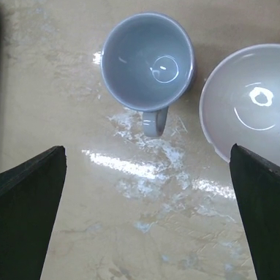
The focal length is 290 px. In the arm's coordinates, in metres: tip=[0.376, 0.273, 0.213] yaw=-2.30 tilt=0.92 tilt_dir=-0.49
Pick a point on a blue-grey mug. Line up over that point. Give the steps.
Blue-grey mug: pixel (147, 69)
Where the gripper would land: (199, 134)
Gap right in the image ≈ -0.052 m
Gap up in the image ≈ 0.073 m
Image right, in the arm's axes = (cos(yaw), sin(yaw)) = (cos(-2.30), sin(-2.30)) = (-0.666, -0.746)
Image up, in the arm's axes = (-sin(yaw), cos(yaw)) = (0.746, -0.666)
Move = gap right × image right + gap up × image up = -0.052 × (-0.666, -0.746) + 0.073 × (0.746, -0.666) = (0.089, -0.010) m
Target = tip + move = (0.376, 0.273) + (0.089, -0.010) = (0.465, 0.263) m
Length of the move = √(0.089² + (-0.010)²) = 0.090 m
Lined up before the move (within 0.02 m)? 0.090 ≥ 0.02, so no
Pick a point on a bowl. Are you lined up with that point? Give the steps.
Bowl: pixel (270, 104)
Where the gripper would land: (199, 134)
Gap right in the image ≈ 0.077 m
Gap up in the image ≈ 0.034 m
Image right, in the arm's axes = (cos(yaw), sin(yaw)) = (cos(-2.30), sin(-2.30)) = (-0.666, -0.746)
Image up, in the arm's axes = (-sin(yaw), cos(yaw)) = (0.746, -0.666)
Move = gap right × image right + gap up × image up = 0.077 × (-0.666, -0.746) + 0.034 × (0.746, -0.666) = (-0.026, -0.080) m
Target = tip + move = (0.376, 0.273) + (-0.026, -0.080) = (0.350, 0.193) m
Length of the move = √((-0.026)² + (-0.080)²) = 0.084 m
Lined up (within 0.02 m)? 0.084 ≥ 0.02, so no
